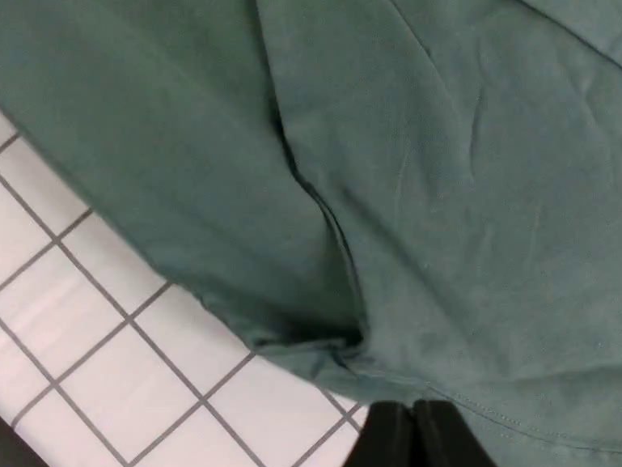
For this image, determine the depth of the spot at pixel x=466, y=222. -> 324 mm from the camera.
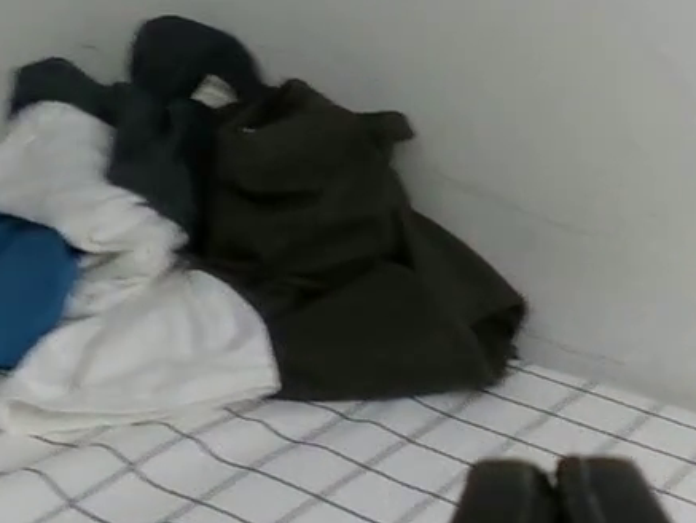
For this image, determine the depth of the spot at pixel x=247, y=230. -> 901 mm from the camera.
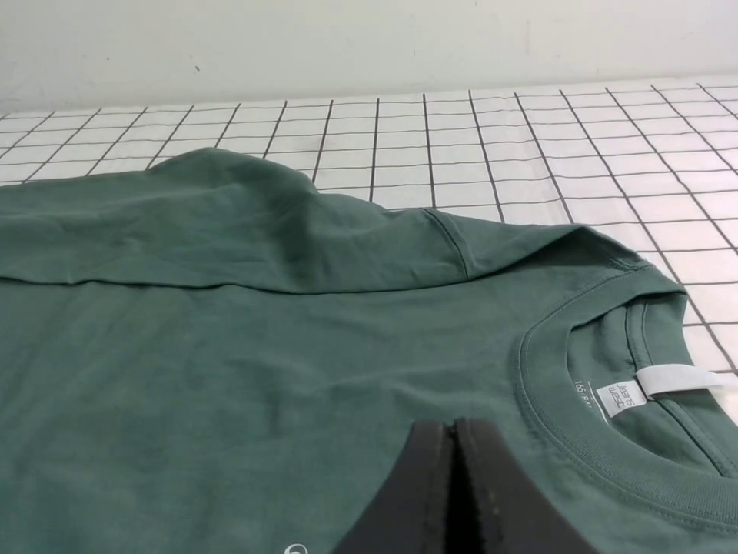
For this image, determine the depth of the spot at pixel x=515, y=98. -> 705 mm from the camera.
